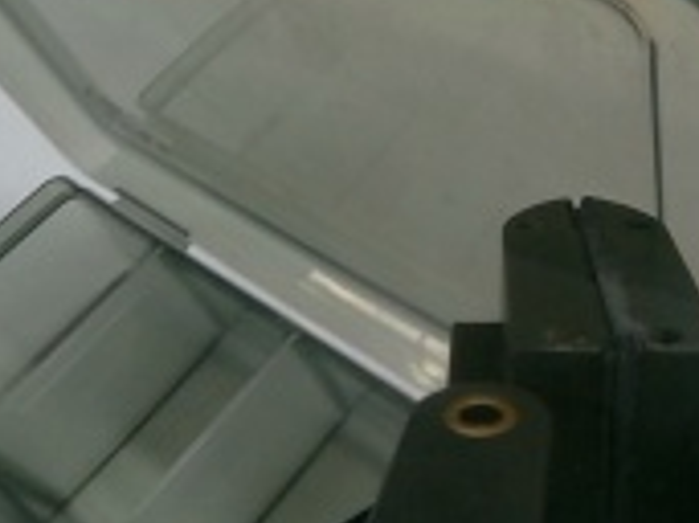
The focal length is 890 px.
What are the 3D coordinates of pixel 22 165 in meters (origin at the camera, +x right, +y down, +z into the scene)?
(-0.114, -0.035, 0.339)

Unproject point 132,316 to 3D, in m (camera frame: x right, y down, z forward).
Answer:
(-0.053, 0.014, 0.234)

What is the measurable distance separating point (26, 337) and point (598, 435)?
227 millimetres

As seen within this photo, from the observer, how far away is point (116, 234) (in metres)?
0.271

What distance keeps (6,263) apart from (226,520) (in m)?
0.098

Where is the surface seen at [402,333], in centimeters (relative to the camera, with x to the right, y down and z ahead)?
(1.5, 1.9, 23.4)

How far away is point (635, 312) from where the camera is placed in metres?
0.079

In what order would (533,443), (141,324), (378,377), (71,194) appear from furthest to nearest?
1. (71,194)
2. (141,324)
3. (378,377)
4. (533,443)

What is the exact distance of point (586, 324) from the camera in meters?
0.080

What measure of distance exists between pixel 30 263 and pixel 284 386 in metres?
0.094

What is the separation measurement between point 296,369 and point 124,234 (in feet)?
0.285

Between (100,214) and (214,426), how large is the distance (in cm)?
8.9

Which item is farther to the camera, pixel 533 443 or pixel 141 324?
pixel 141 324

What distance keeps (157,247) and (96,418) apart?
0.047m

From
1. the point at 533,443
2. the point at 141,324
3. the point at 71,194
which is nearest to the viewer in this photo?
the point at 533,443

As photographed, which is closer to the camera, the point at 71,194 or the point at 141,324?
the point at 141,324

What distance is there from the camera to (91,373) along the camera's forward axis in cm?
23.3

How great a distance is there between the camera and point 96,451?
0.808ft

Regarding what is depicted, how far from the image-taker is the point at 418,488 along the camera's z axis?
64mm

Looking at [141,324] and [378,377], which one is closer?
[378,377]

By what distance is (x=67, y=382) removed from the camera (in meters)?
0.228

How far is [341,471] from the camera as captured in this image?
0.228 meters

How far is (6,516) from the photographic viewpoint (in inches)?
9.21
